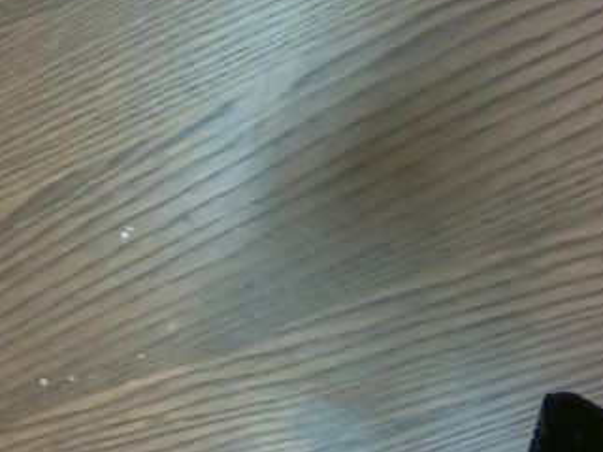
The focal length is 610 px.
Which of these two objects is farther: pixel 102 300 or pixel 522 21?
pixel 102 300

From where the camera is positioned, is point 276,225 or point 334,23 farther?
point 276,225

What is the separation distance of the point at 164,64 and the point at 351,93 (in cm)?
9.5

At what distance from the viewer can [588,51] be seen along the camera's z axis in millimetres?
293

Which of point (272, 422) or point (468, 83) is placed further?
point (272, 422)

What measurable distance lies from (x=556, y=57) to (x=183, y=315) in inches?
8.89

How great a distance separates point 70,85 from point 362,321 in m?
0.20

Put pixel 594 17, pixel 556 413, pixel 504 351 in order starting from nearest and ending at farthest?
pixel 556 413 → pixel 594 17 → pixel 504 351

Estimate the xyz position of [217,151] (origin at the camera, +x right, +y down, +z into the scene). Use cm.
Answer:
(-4.4, -3.8, 31.1)

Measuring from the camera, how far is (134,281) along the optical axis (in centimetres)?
32.9

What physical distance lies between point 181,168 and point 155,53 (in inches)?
2.36

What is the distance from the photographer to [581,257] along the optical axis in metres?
0.32

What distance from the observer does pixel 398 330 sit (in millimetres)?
328

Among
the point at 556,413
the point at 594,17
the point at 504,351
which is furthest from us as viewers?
the point at 504,351

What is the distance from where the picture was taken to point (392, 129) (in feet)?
1.00

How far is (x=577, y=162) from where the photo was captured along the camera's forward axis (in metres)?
0.30

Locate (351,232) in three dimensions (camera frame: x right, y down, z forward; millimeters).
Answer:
(24, 3, 317)

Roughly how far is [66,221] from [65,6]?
4.46 inches

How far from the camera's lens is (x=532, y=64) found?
295 mm

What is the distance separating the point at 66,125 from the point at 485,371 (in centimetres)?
25.4

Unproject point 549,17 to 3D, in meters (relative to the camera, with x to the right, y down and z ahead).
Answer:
(0.113, -0.096, 0.290)

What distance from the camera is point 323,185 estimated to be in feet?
1.02

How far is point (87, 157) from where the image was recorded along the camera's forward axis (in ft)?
1.03
